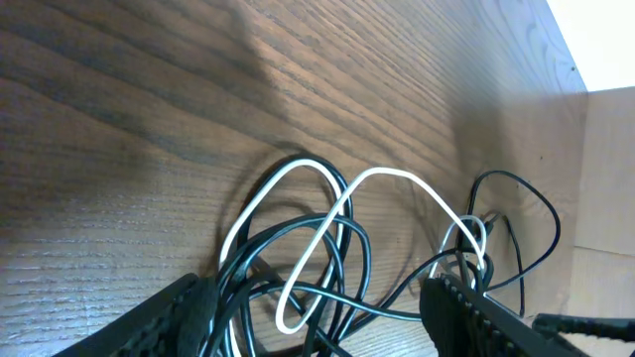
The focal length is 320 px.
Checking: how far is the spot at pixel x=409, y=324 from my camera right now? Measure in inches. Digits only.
10.9

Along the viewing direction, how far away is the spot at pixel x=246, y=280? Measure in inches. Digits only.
6.2

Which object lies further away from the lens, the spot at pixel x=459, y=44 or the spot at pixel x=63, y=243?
spot at pixel x=459, y=44

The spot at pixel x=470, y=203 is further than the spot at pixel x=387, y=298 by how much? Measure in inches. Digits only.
3.9

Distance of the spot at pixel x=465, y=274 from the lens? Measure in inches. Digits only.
11.3

